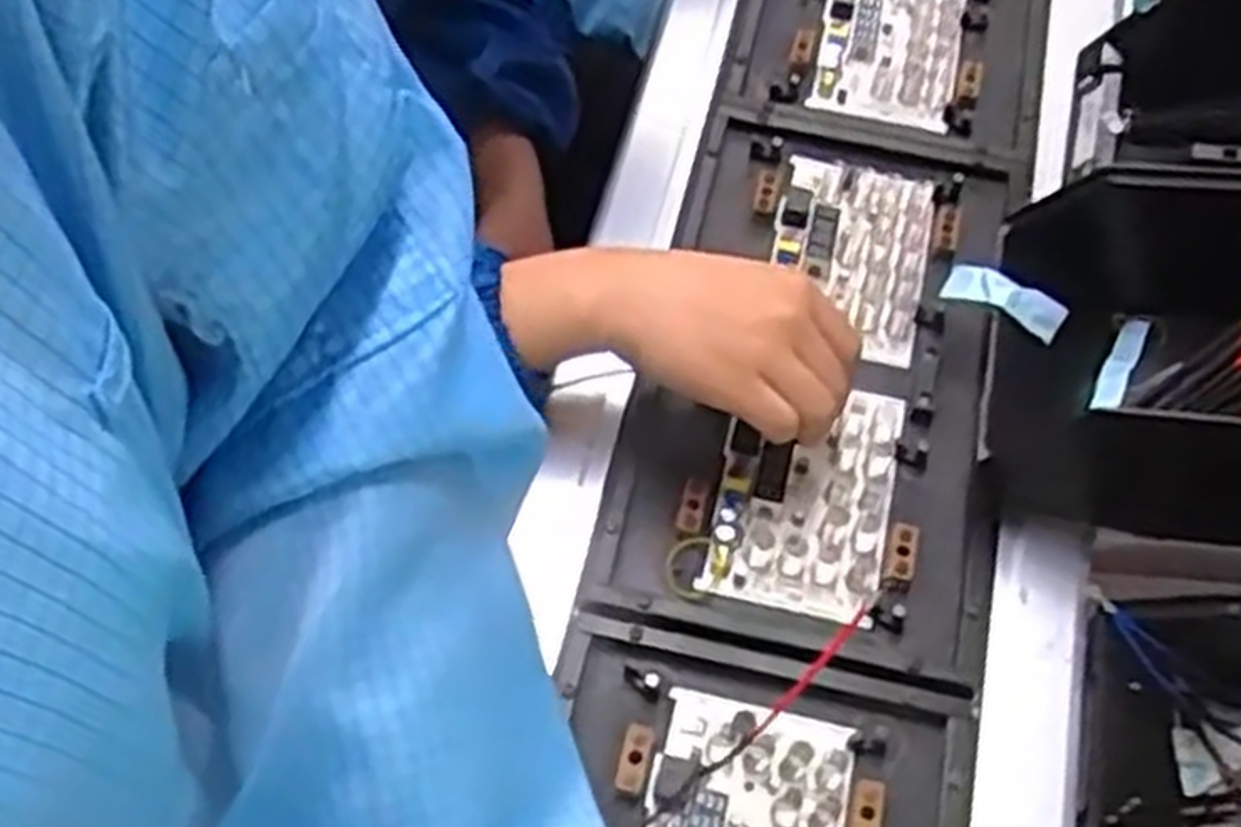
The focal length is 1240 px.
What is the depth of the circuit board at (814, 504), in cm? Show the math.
Edges: (855, 390), (799, 615)
True size ≈ 12.2 cm
Apparent size = sqrt((855 - 799)^2 + (615 - 390)^2) = 232 px
Distance = focal length * true size / apparent size = 1240 * 12.2 / 232 = 65.2 cm
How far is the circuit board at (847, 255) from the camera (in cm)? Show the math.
Edges: (900, 173), (866, 361)
True size ≈ 11.2 cm
Apparent size = sqrt((900 - 866)^2 + (361 - 173)^2) = 191 px
Distance = focal length * true size / apparent size = 1240 * 11.2 / 191 = 72.7 cm
